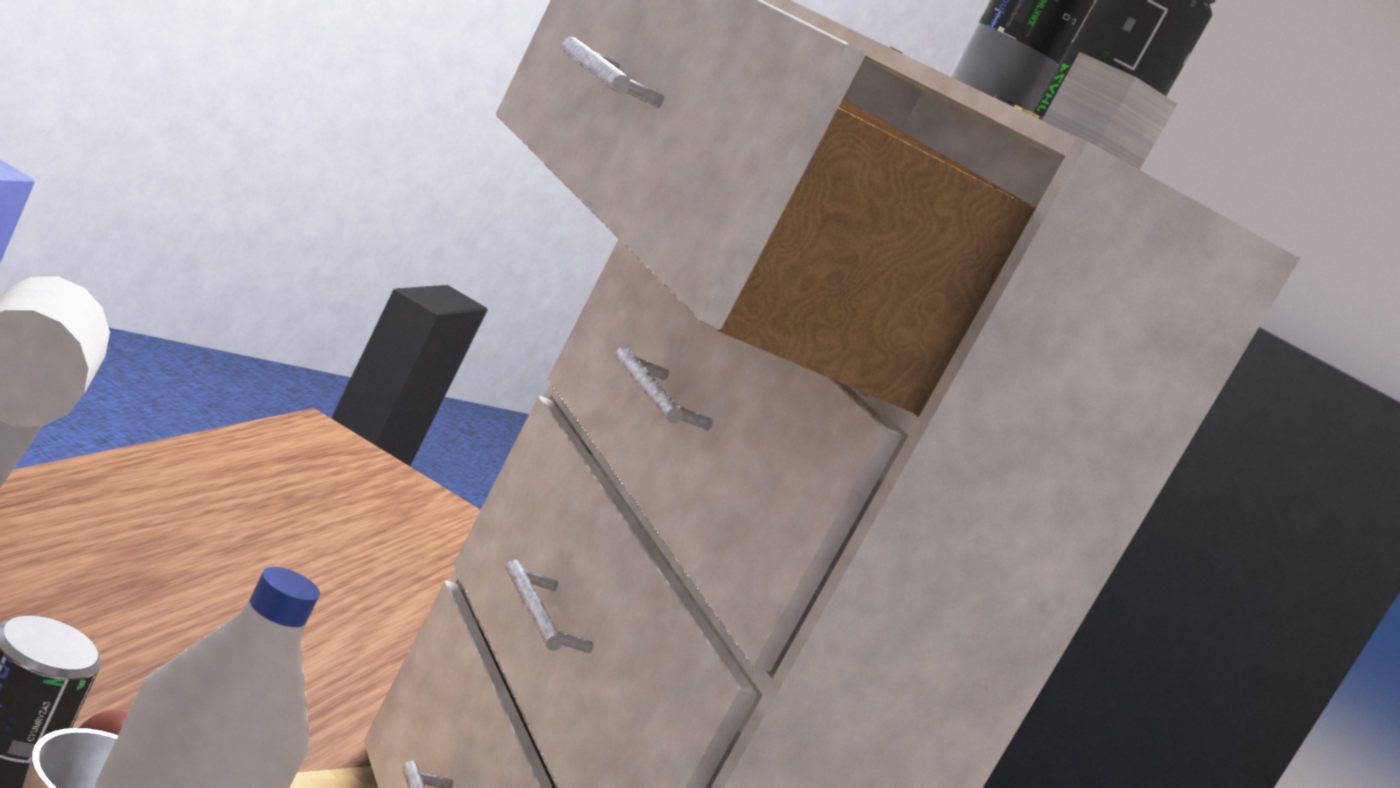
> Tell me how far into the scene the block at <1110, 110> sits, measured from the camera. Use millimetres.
923 mm
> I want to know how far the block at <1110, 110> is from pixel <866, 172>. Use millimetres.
157 mm
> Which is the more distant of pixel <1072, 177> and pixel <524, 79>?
pixel <524, 79>
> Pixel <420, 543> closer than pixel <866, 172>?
no
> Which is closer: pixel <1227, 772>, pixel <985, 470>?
pixel <985, 470>
